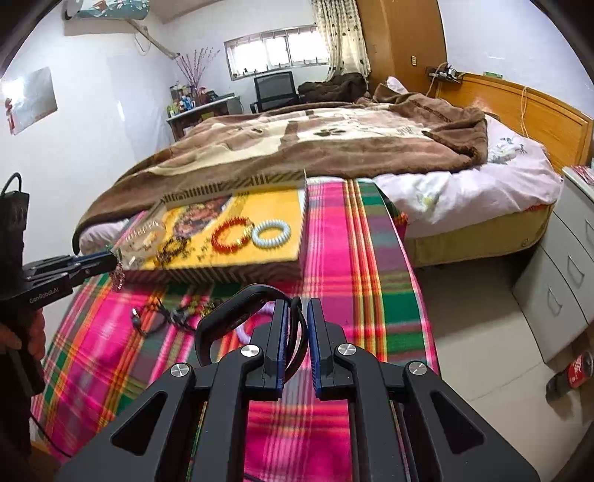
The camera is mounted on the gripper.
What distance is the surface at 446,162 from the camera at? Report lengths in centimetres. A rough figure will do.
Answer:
55 centimetres
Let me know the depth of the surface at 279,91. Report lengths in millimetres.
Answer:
2061 millimetres
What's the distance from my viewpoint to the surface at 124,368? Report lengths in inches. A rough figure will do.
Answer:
7 inches
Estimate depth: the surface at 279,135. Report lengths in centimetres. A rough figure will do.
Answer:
93 centimetres
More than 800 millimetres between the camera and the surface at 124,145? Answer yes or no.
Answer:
yes
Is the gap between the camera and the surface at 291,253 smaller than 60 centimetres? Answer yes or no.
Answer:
yes
